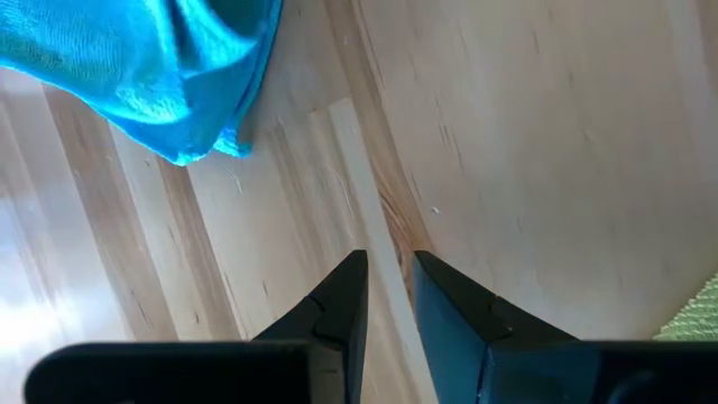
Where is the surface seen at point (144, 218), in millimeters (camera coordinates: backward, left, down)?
(-181, 109, 7)

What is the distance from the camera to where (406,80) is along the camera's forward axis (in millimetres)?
116

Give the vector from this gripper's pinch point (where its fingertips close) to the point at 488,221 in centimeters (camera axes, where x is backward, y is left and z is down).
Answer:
(-0.4, -2.9, -1.4)

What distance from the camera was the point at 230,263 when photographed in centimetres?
16.2

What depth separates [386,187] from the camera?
0.412 feet

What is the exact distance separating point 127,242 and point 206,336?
6.6 centimetres

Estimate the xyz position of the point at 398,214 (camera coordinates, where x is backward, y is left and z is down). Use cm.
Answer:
(-12.5, -1.3, 0.3)

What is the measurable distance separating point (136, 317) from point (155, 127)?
0.431 feet

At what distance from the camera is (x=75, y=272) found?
8.45 inches

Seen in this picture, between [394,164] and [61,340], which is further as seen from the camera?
[61,340]

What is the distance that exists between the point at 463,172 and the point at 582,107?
3.6 cm

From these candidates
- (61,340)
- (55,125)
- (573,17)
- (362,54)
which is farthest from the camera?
(61,340)

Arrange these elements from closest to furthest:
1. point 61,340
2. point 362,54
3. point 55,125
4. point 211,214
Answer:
point 362,54 < point 211,214 < point 55,125 < point 61,340

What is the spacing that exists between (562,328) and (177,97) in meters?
0.139

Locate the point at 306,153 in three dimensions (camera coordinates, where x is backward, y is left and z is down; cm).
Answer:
(-13.6, 2.1, -1.9)

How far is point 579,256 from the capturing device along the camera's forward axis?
0.343 feet

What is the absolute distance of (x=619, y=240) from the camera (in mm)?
100

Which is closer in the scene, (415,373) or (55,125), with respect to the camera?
(415,373)

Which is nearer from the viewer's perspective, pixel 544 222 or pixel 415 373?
pixel 544 222

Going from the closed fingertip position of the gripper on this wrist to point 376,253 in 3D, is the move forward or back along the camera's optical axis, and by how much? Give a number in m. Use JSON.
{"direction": "forward", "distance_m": 0.022}

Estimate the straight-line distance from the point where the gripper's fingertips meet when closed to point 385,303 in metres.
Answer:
0.029

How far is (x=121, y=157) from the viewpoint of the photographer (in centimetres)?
17.9

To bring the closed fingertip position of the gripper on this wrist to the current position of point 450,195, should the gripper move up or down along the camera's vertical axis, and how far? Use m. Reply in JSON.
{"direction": "up", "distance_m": 0.022}

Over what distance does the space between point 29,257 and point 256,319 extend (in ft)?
0.604

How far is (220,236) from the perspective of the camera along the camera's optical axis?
16.1cm

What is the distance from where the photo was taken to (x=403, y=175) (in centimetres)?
12.2

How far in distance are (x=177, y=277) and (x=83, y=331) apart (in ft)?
0.337
